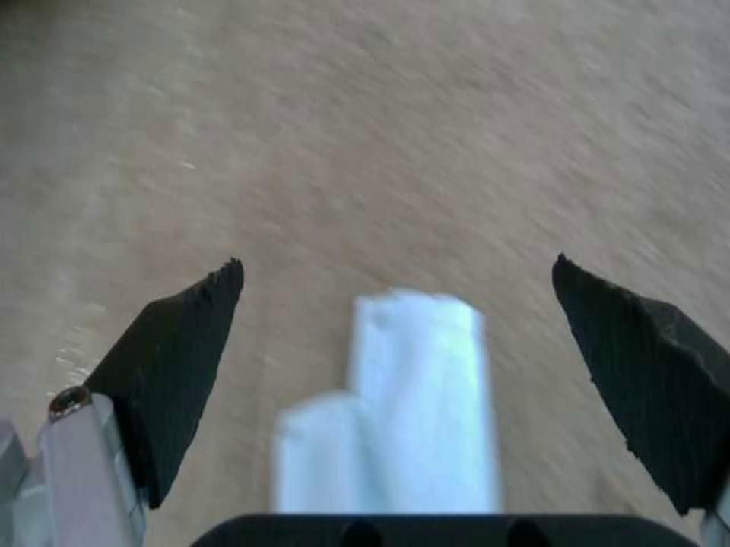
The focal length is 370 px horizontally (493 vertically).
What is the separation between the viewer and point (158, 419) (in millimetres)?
75

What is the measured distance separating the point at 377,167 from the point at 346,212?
0.98 inches

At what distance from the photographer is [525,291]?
0.166 m

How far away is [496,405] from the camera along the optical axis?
0.153 metres

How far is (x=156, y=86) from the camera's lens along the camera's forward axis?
0.219 m

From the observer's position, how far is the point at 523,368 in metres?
0.156

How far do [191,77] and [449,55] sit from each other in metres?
0.151

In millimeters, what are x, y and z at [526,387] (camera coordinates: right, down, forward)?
(67, 36, 154)

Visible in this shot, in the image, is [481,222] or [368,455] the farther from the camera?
[481,222]

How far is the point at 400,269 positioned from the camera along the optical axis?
0.174 metres

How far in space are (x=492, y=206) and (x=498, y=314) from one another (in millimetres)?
41

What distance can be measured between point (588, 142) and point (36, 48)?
1.087 feet

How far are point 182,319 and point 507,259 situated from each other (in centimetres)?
13.8

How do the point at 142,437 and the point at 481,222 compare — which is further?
the point at 481,222

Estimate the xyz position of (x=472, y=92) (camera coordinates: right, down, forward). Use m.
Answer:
(0.058, -0.074, 0.201)

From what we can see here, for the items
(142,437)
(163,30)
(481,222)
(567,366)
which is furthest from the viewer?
(163,30)

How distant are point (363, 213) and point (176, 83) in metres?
0.133

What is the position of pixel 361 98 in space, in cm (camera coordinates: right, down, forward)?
(-0.2, -7.3, 20.5)

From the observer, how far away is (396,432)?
0.135 metres

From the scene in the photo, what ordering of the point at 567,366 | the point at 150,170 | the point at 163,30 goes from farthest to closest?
the point at 163,30 > the point at 150,170 > the point at 567,366

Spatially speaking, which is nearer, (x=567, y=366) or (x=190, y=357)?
(x=190, y=357)

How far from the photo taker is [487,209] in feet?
0.589

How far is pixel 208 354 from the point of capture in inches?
3.83
